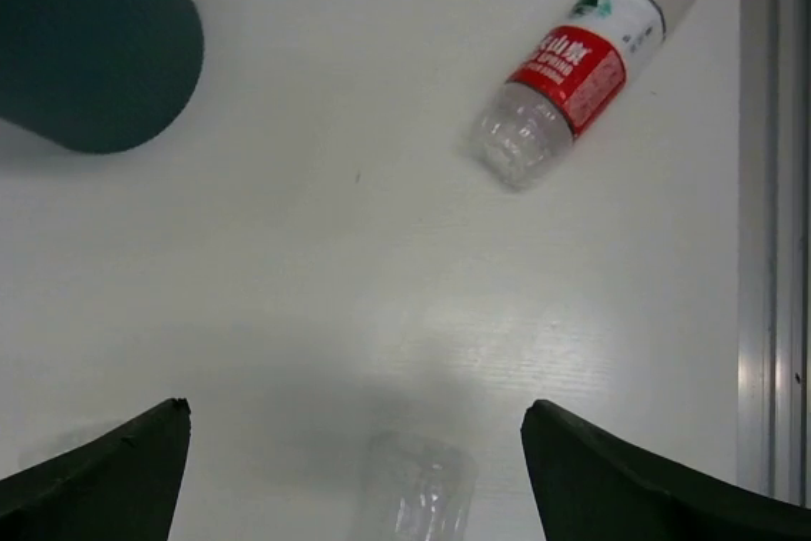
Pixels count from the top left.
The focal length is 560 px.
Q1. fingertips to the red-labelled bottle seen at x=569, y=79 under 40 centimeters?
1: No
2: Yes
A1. 2

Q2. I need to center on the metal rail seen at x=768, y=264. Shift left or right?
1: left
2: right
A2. 2

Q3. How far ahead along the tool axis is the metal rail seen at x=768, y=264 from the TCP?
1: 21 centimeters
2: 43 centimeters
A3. 1

